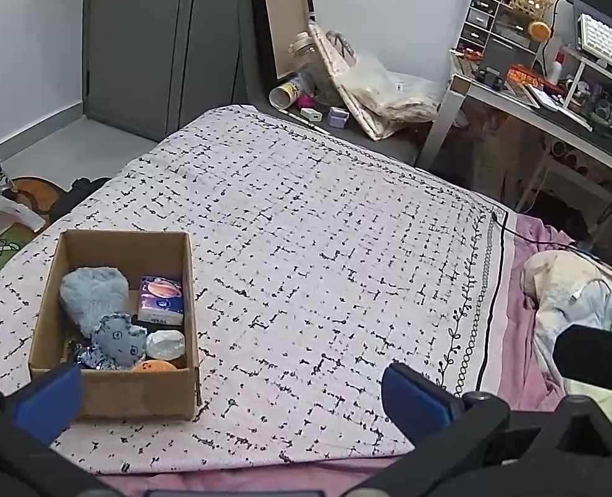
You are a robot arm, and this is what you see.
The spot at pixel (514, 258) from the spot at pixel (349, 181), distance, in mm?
Approx. 352 millimetres
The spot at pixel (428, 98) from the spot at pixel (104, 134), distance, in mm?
Approx. 1312 millimetres
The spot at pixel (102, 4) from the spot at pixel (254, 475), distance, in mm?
Approx. 1777 millimetres
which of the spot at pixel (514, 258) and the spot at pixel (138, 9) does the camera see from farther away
The spot at pixel (138, 9)
